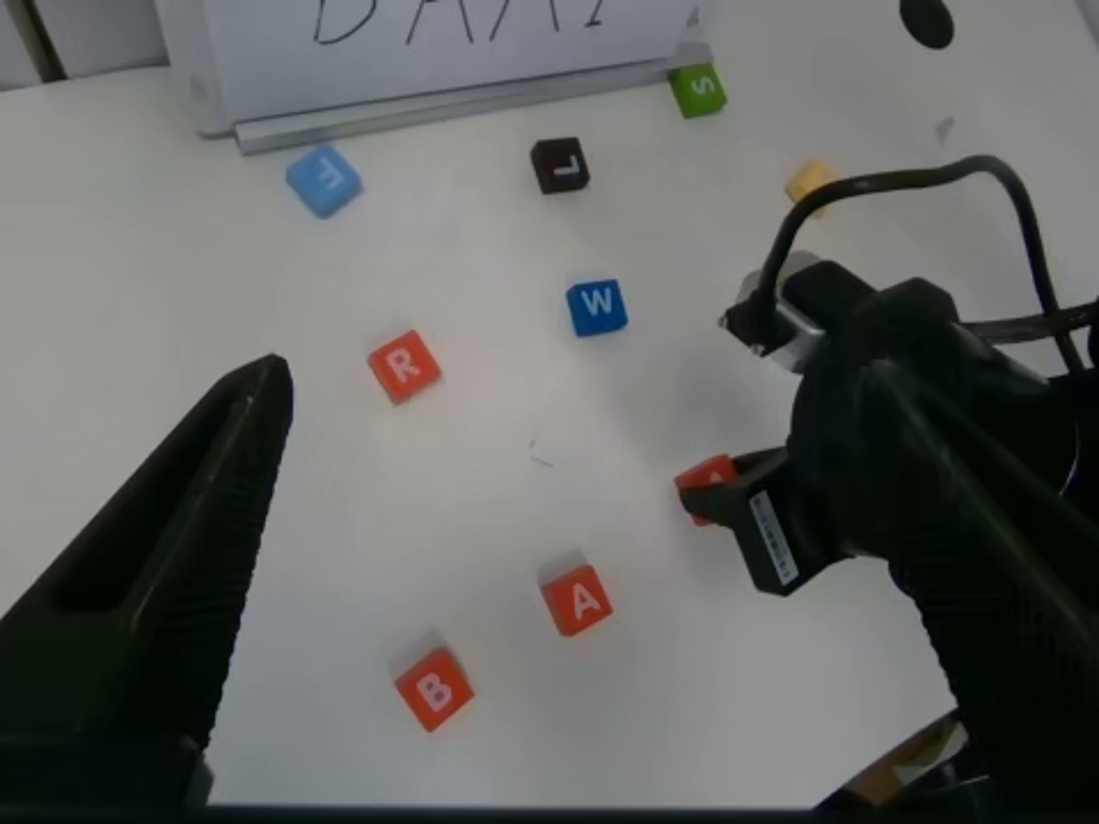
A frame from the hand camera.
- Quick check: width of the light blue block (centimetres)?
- roughly 3.4 cm
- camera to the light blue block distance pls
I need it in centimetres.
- roughly 41.2 cm
